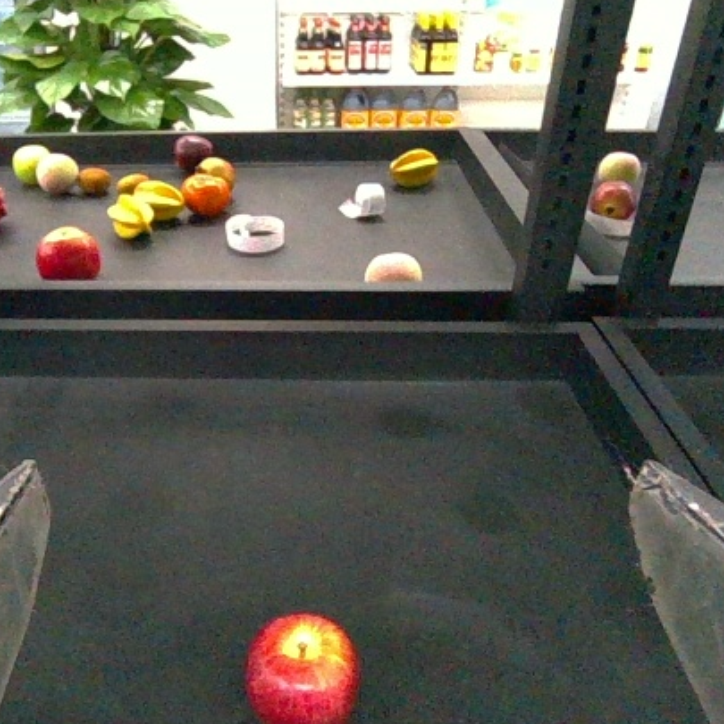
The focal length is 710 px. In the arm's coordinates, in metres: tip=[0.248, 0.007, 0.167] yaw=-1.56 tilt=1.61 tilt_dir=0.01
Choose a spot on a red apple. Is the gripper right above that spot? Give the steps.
Red apple: at (301, 673)
Spot straight below the gripper: below the image
Offset right in the image ≈ 0.004 m
Offset up in the image ≈ 0.221 m
Image right, in the arm's axes = (cos(yaw), sin(yaw)) = (cos(-1.56), sin(-1.56)) = (0.011, -1.000)
Image up, in the arm's axes = (-sin(yaw), cos(yaw)) = (1.000, 0.011)
Move = offset right · image right + offset up · image up = 0.004 · (0.011, -1.000) + 0.221 · (1.000, 0.011) = (0.221, -0.002) m
New position = tip + move = (0.248, 0.007) + (0.221, -0.002) = (0.469, 0.005) m
Length of the move = √(0.221² + (-0.002)²) = 0.221 m
Lined up (within 0.02 m)? 0.221 ≥ 0.02, so no
